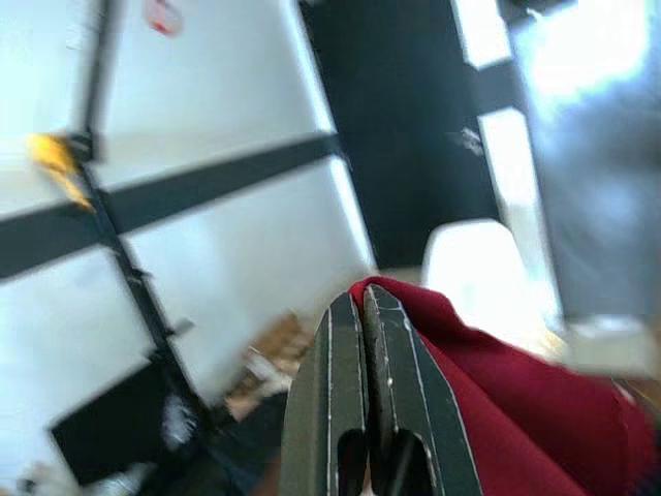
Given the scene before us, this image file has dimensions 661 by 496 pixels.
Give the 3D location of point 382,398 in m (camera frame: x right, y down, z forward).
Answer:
(0.009, 0.026, 0.071)

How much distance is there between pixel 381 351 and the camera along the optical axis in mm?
79

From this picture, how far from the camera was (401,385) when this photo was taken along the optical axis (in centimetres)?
7.1

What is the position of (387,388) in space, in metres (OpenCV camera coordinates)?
(0.009, 0.024, 0.071)

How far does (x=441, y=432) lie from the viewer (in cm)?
6.5

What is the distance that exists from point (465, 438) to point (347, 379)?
2.1 centimetres

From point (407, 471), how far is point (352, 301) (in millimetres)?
40

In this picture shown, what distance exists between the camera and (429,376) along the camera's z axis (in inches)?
2.93

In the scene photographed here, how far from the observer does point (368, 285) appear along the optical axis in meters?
0.104

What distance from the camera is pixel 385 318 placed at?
86 mm

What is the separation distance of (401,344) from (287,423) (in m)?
0.025

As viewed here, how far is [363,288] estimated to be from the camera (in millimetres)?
103

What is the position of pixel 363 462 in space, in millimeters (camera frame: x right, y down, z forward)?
(5, 35, 67)

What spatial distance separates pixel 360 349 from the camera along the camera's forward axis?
8.0 centimetres

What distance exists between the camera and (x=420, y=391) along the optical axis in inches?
2.81
